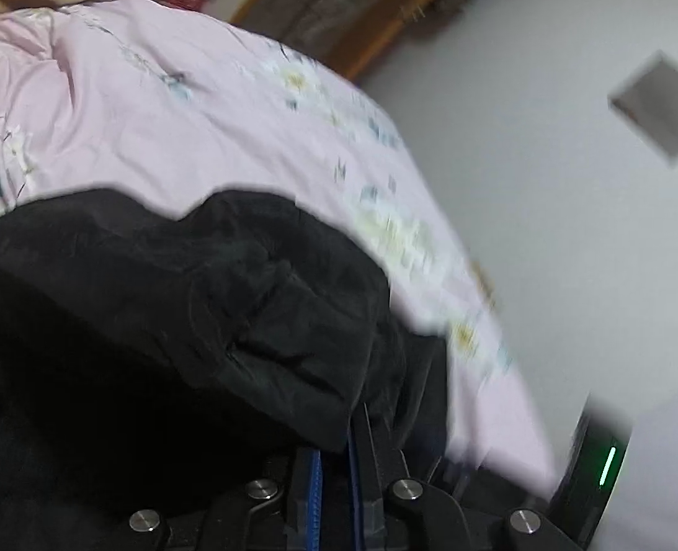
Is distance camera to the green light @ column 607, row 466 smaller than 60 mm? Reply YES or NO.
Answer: NO
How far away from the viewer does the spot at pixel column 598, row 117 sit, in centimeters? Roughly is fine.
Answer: 113
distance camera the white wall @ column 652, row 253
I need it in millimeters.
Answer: 914
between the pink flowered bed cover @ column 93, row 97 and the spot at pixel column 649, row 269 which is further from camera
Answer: spot at pixel column 649, row 269
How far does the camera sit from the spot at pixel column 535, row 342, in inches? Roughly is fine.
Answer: 47
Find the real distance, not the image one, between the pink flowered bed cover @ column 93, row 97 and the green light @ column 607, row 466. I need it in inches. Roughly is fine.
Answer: 25
